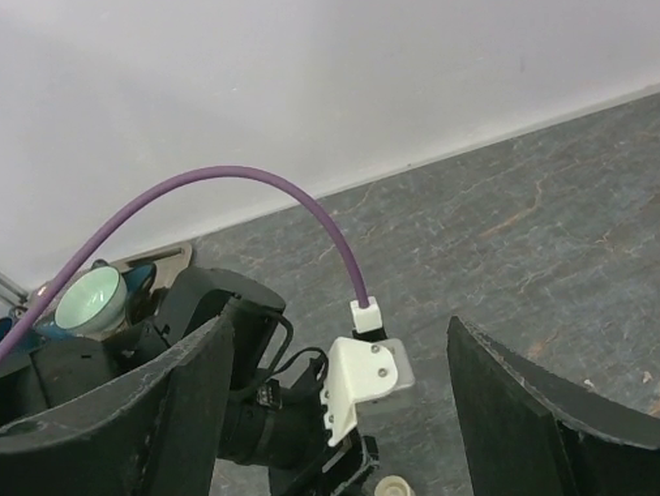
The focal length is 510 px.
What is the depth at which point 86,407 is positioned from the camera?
0.085 m

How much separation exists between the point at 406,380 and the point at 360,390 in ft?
0.099

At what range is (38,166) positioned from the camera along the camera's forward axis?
31.34 inches

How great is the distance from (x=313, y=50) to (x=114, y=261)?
515 millimetres

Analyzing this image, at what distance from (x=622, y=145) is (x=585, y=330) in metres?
0.273

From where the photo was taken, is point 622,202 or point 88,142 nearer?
point 622,202

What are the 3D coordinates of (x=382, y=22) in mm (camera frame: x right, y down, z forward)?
(66, -278, 632)

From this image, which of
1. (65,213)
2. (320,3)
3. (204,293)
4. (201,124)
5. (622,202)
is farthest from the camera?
(65,213)

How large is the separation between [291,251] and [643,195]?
45.0cm

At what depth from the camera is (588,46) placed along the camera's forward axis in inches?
25.48

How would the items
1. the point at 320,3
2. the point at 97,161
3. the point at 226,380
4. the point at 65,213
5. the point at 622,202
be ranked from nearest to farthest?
the point at 226,380, the point at 622,202, the point at 320,3, the point at 97,161, the point at 65,213

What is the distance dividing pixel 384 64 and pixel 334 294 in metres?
0.307

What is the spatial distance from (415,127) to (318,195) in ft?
0.589

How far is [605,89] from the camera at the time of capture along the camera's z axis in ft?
2.247

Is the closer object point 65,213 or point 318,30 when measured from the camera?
point 318,30

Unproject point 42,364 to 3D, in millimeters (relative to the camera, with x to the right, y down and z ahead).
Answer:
(-161, 65, 287)

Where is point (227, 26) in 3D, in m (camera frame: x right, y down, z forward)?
(-0.127, -0.274, 0.640)

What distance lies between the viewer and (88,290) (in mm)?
781

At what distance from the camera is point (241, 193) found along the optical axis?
0.829m

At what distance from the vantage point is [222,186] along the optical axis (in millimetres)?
819

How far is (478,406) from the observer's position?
114mm

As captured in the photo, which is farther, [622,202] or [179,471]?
[622,202]

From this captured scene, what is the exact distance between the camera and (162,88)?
0.700 meters
